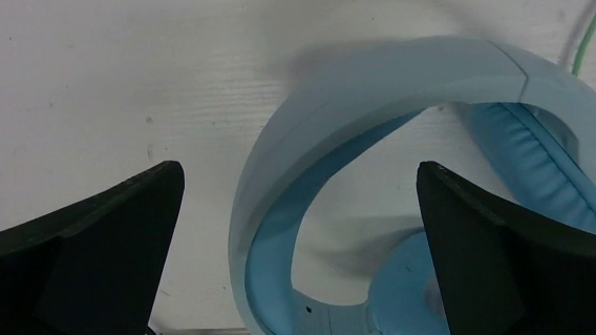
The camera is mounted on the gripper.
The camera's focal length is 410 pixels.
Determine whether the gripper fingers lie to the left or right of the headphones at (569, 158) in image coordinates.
left
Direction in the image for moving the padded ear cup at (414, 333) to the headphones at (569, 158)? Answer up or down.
up
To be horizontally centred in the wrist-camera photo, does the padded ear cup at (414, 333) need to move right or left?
left
